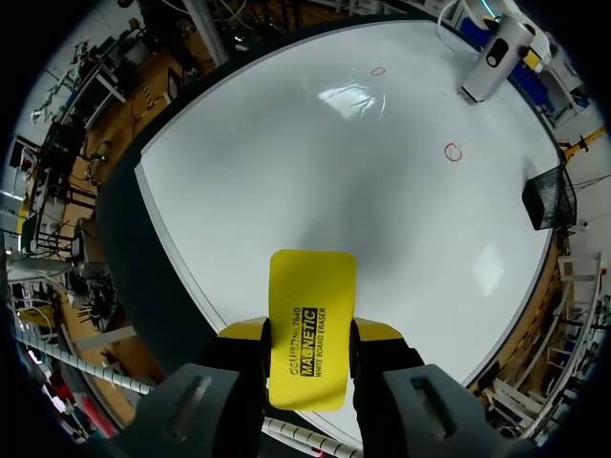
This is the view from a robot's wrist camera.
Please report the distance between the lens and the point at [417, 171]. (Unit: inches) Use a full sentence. Seen from the camera, the point at [417, 171] lies at a depth of 8 in.
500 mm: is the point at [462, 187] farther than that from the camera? no
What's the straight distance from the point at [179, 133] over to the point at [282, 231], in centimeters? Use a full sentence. The point at [179, 133] and the point at [282, 231] sit about 22 cm from each other.
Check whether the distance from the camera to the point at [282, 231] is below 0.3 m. yes
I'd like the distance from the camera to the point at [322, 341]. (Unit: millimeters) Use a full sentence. Along the camera's viewing axis, the point at [322, 341] is 93 mm out.
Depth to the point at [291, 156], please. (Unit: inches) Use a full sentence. The point at [291, 156] lies at roughly 8 in from the camera.
